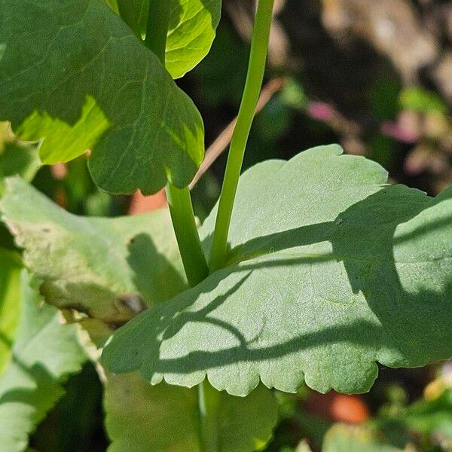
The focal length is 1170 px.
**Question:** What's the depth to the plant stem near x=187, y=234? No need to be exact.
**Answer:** approx. 0.34 metres

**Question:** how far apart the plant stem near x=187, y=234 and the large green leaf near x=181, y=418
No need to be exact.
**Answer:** approx. 0.07 metres

